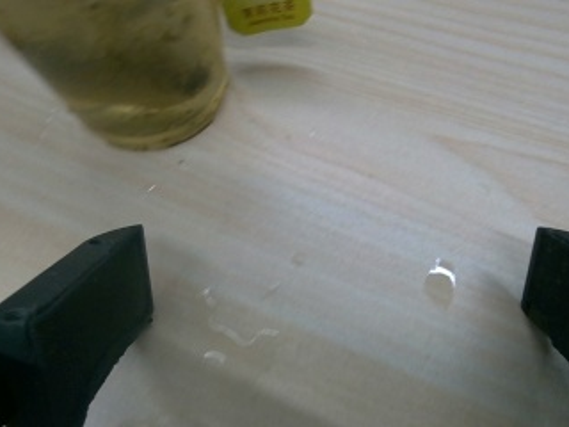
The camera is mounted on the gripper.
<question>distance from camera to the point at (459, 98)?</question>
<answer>~0.126 m</answer>
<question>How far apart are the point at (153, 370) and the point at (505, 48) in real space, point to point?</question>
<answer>~0.154 m</answer>
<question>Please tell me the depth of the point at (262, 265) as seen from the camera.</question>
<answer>~0.102 m</answer>
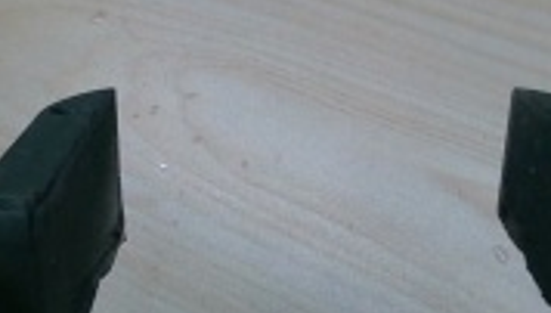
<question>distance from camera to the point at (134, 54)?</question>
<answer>~0.178 m</answer>
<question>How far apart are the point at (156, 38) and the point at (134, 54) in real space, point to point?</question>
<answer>~0.008 m</answer>
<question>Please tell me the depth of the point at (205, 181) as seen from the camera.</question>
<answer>~0.157 m</answer>
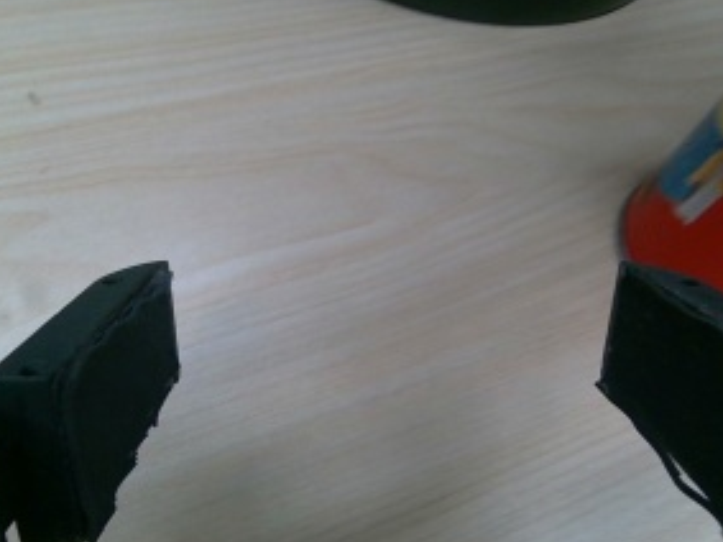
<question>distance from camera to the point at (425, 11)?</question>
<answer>~0.209 m</answer>
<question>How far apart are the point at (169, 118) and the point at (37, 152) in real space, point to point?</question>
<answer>~0.039 m</answer>
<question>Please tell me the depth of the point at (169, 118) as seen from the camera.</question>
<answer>~0.169 m</answer>
